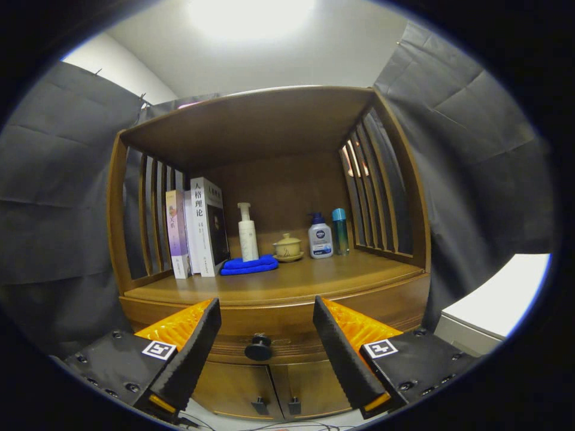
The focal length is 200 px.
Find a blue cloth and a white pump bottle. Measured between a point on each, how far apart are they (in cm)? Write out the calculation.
Blue cloth: pixel (234, 267), depth ≈ 43.3 cm
White pump bottle: pixel (248, 240), depth ≈ 49.6 cm
Difference across the image ≈ 7.0 cm
Depth difference = 49.6 - 43.3 = 6.3 cm
Straight-line distance = sqrt(difference across the image^2 + depth difference^2) = sqrt(7.0^2 + 6.3^2) = 9.4 cm
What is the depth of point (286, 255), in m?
0.500
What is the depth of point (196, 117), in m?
0.324
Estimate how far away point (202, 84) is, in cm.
152.0
